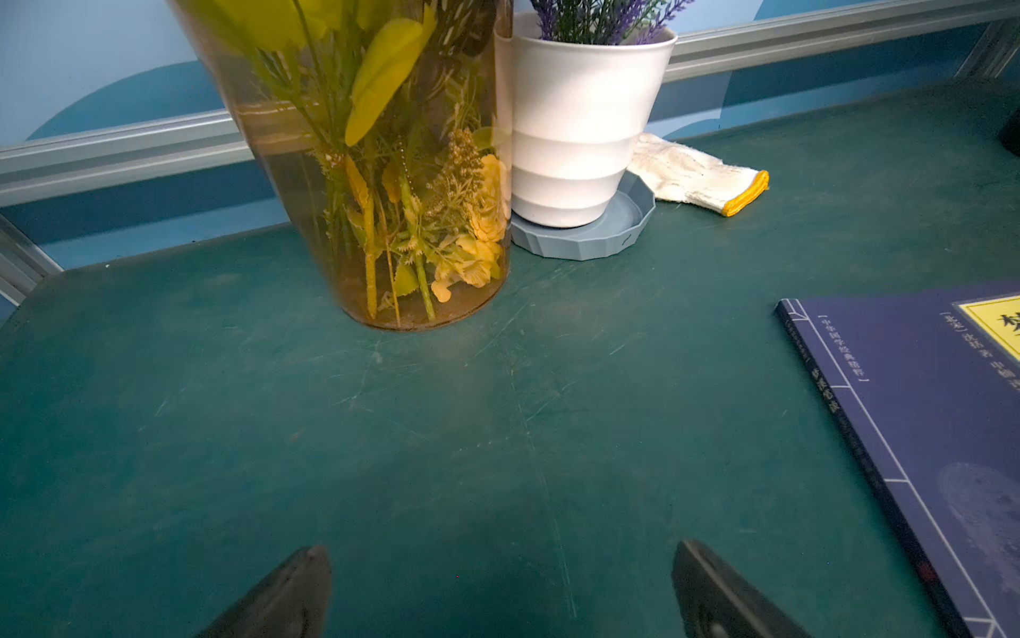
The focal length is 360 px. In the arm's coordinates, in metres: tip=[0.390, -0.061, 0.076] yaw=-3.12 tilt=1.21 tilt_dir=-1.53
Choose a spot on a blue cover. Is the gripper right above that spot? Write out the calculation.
Blue cover: pixel (911, 366)
Going straight down, the gripper lands at: (515, 583)
Error right in the image ~ 0.219 m
Error up in the image ~ 0.089 m
Image right, in the arm's axes = (cos(yaw), sin(yaw)) = (cos(-3.12), sin(-3.12)) = (-1.000, -0.022)
Image up, in the arm's axes = (-sin(yaw), cos(yaw)) = (0.022, -1.000)
Move = error right * image right + error up * image up = 0.219 * (-1.000, -0.022) + 0.089 * (0.022, -1.000) = (-0.217, -0.094) m
Goal = tip + move = (0.390, -0.061) + (-0.217, -0.094) = (0.173, -0.155) m
Length of the move = sqrt((-0.217)**2 + (-0.094)**2) = 0.236 m
Lined up (within 0.02 m)? 0.236 >= 0.02, so no
